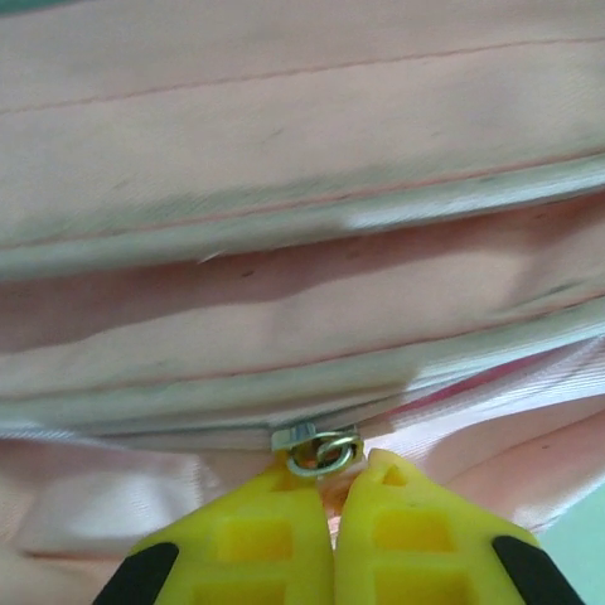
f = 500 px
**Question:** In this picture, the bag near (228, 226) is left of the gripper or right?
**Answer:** Left

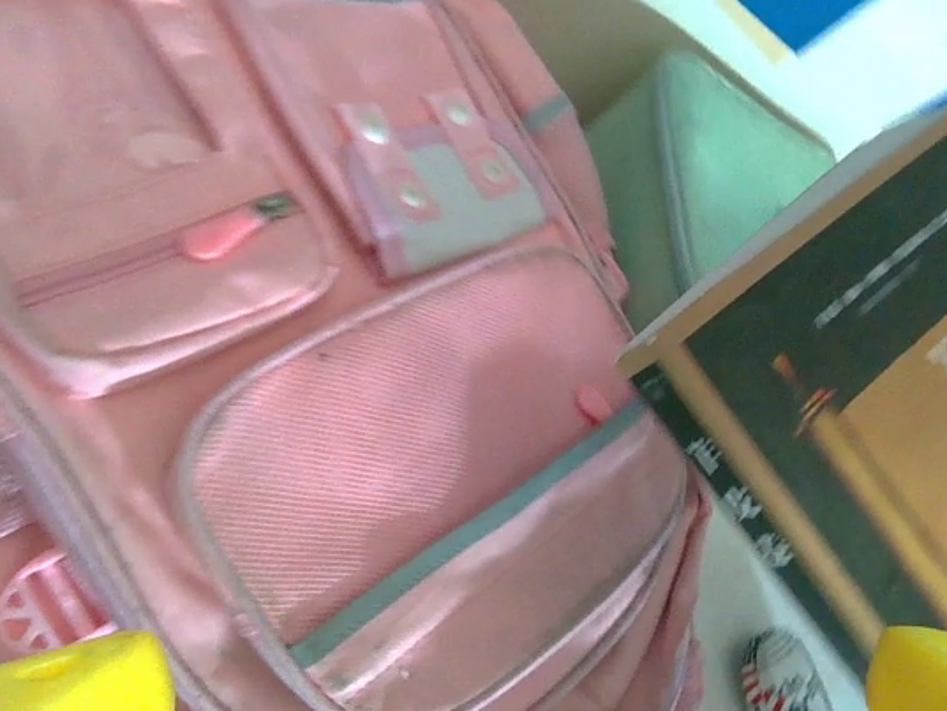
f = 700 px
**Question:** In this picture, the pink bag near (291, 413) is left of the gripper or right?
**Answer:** Left

